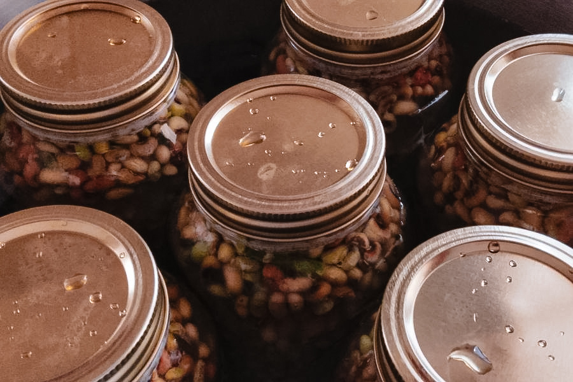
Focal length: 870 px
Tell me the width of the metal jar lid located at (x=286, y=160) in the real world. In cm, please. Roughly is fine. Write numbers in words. Seven centimetres.
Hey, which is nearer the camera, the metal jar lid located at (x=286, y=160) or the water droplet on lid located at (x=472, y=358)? The water droplet on lid.
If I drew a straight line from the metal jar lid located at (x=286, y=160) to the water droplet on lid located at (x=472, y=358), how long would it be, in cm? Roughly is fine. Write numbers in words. Ten centimetres.
